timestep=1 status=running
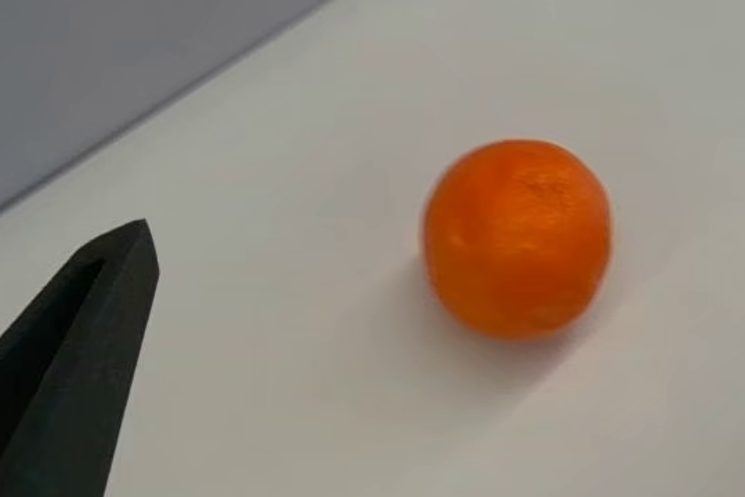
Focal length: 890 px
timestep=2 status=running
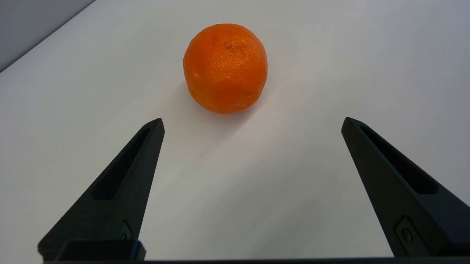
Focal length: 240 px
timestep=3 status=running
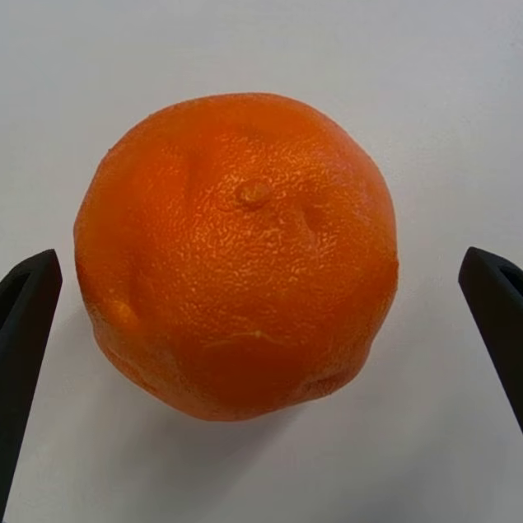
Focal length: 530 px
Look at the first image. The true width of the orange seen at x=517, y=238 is 71 millimetres.
